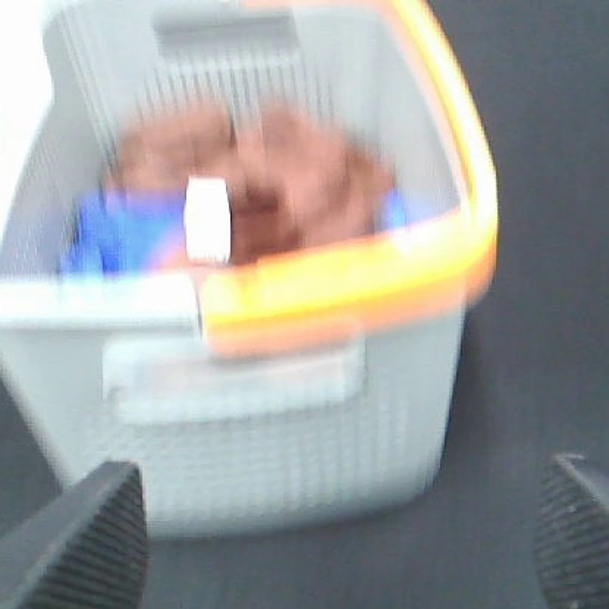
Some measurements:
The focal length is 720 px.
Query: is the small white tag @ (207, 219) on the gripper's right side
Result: no
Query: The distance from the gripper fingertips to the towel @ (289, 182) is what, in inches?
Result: 17.2 inches
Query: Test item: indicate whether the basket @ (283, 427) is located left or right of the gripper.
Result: left
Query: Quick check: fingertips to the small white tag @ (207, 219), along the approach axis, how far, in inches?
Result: 14.2 inches
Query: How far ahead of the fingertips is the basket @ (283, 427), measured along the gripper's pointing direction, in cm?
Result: 22.4 centimetres
